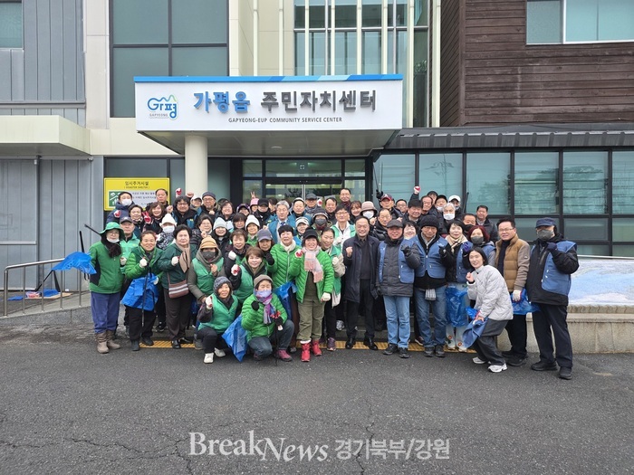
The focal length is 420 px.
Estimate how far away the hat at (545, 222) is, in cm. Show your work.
Edge pixels: (535, 224), (555, 222)
Physical size: about 21.7 cm
Apparent size = sqrt((555 - 535)^2 + (224 - 222)^2) = 20 px
Depth = focal length * physical size / apparent size = 420 * 21.7 / 20 = 455.7 cm
